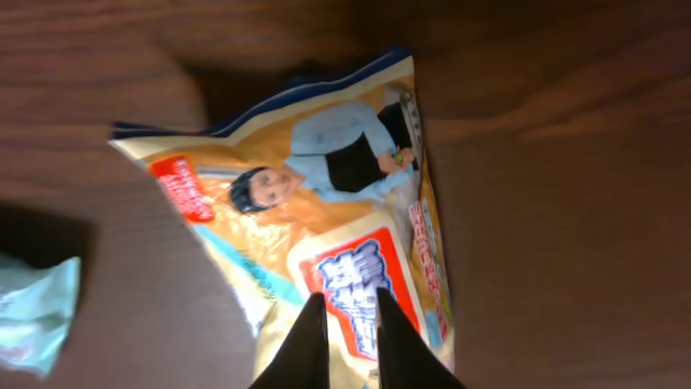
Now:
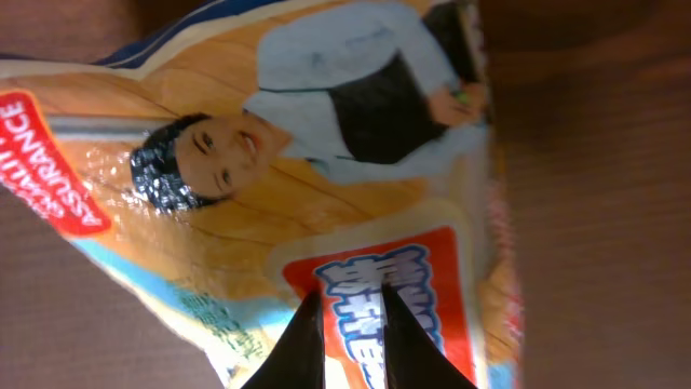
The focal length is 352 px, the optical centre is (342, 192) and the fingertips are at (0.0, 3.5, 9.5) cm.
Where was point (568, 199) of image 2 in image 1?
[483, 213]
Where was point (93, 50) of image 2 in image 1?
[179, 117]
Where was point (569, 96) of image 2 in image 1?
[479, 148]
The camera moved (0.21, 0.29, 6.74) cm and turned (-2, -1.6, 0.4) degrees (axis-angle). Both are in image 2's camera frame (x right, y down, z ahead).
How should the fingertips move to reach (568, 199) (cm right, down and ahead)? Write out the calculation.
In image 1: (483, 213)
Lens distortion: small
Corrected for the turn = (483, 213) rotated by (2, 1.6, -0.4) degrees = (494, 200)
Disparity in x = 494 - 568 = -74 px
Pixels from centre = 494 - 342 = 152 px
Depth = (focal length · move right - pixels from centre · move ahead) / disparity = (352 · 0.21 - 152 · 6.74) / (-74) = (73.92 - 1024.48) / (-74) = -950.56 / (-74) = 12.8 cm
Right of the camera = (x - centre x) · depth / focal length = (568 - 342) · 12.8 / 352 = 8.2 cm
Down from the camera = (y - centre y) · depth / focal length = (199 - 192) · 12.8 / 352 = 0.3 cm
Offset = (right, down, depth) - fingertips = (8.2, 0.3, 12.8) - (0.0, 3.5, 9.5) = (8.2, -3.2, 3.3) cm
Would the fingertips close on that exact spot? no
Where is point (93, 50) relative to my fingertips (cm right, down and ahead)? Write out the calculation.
In image 1: (179, 117)
Lens distortion: small
Corrected for the turn = (179, 117) rotated by (2, 1.6, -0.4) degrees = (189, 106)
Disparity in x = 189 - 93 = 96 px
Pixels from centre = 189 - 342 = -153 px
Depth = (focal length · move right - pixels from centre · move ahead) / disparity = (352 · 0.21 - (-153) · 6.74) / 96 = (73.92 - (-1031.22)) / 96 = 1105.14 / 96 = 11.5 cm
Right of the camera ≈ -8.3 cm
Down from the camera ≈ -4.7 cm
Offset = (right, down, depth) - fingertips = (-8.3, -4.7, 11.5) - (0.0, 3.5, 9.5) = (-8.3, -8.2, 2.0) cm
Would the fingertips close on that exact spot? no
